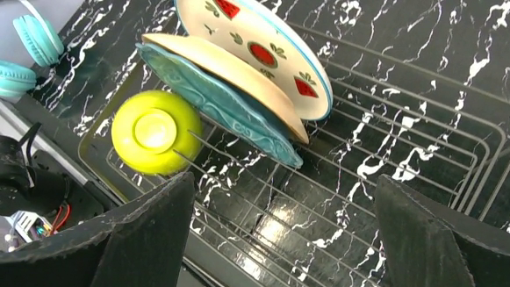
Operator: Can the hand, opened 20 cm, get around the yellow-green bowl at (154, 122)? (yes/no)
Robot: yes
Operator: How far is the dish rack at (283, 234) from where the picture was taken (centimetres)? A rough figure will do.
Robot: I'd say 41 cm.
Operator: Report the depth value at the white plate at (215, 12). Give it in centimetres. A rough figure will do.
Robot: Approximately 36 cm.
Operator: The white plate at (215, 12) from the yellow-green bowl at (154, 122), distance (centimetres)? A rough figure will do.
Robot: They're about 14 cm apart.
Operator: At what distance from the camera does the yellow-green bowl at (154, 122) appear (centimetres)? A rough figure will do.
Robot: Its depth is about 39 cm.
